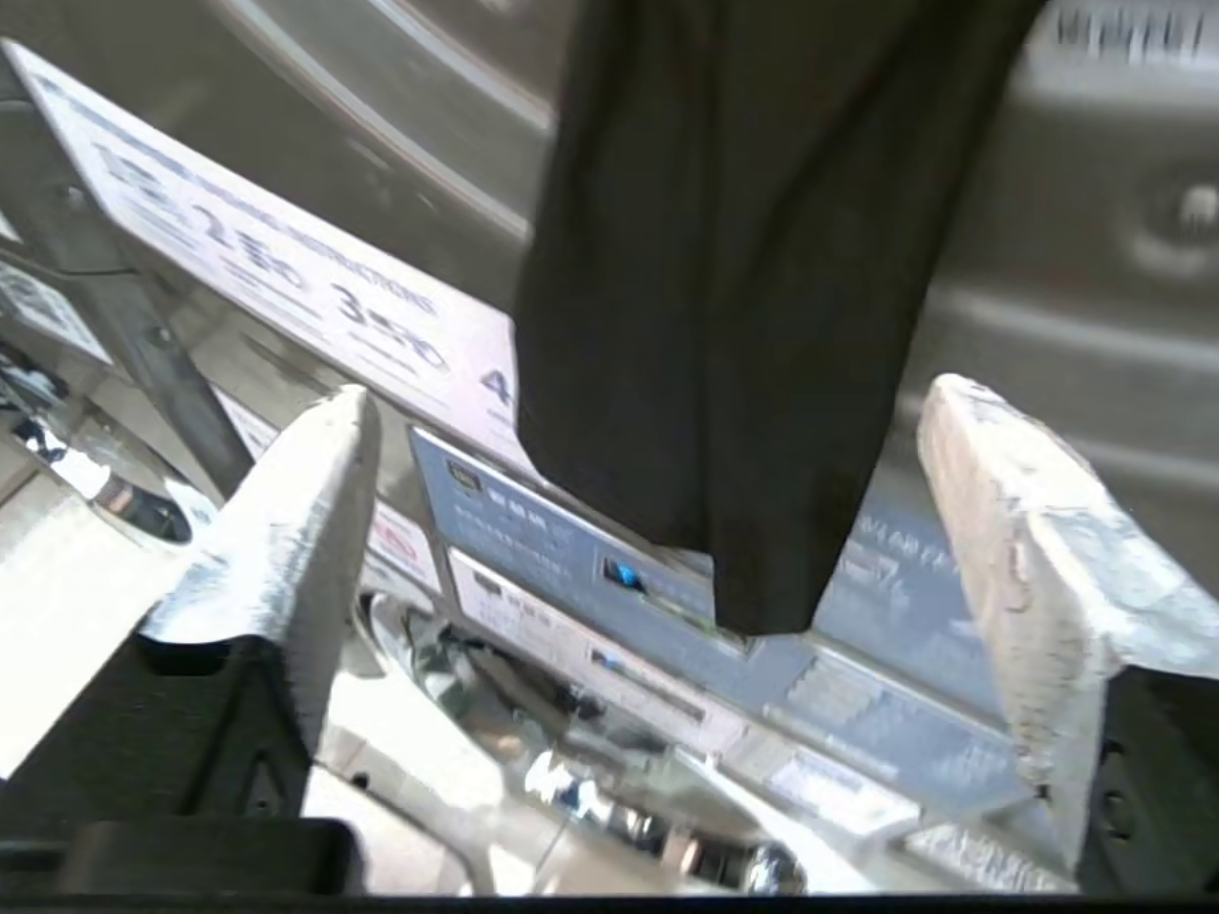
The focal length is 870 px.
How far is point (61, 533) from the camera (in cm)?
154.9
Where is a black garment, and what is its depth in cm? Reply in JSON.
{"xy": [781, 89], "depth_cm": 16.4}
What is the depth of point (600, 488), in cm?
24.9
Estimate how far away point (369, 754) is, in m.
1.359
